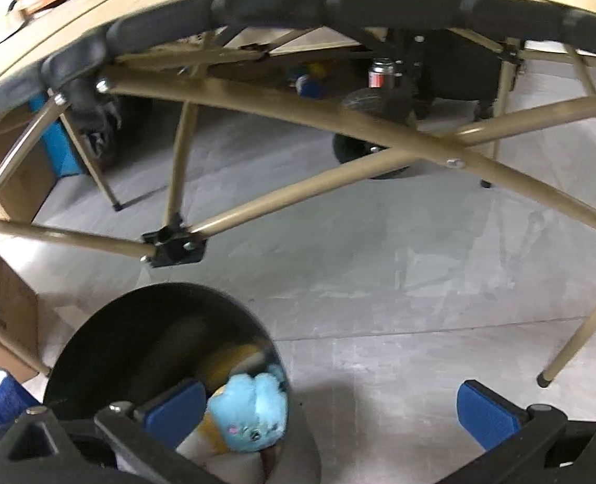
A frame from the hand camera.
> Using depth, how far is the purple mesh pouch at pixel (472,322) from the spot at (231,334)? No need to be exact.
Purple mesh pouch not visible
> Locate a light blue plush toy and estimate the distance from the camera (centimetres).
(251,413), 37 cm
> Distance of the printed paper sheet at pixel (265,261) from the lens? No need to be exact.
No printed paper sheet in this image
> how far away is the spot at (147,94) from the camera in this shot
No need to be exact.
18 cm
